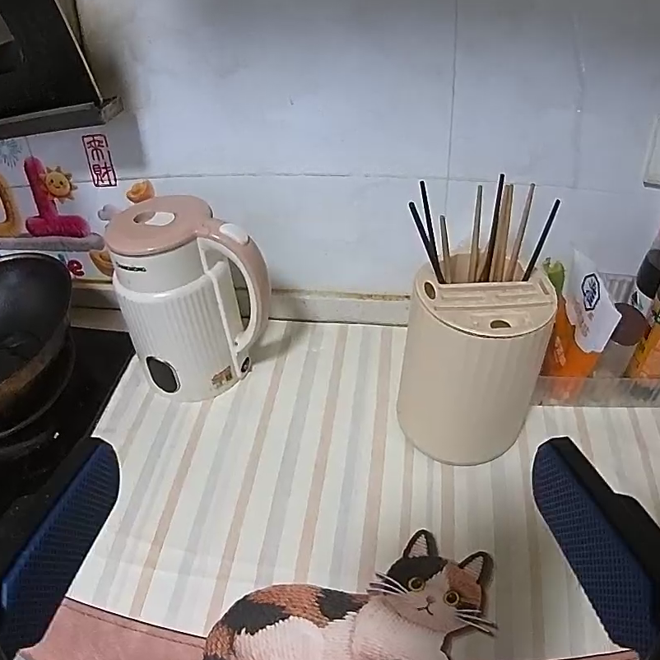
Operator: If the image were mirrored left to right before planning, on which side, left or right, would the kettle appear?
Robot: right
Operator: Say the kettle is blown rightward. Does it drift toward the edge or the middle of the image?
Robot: the middle
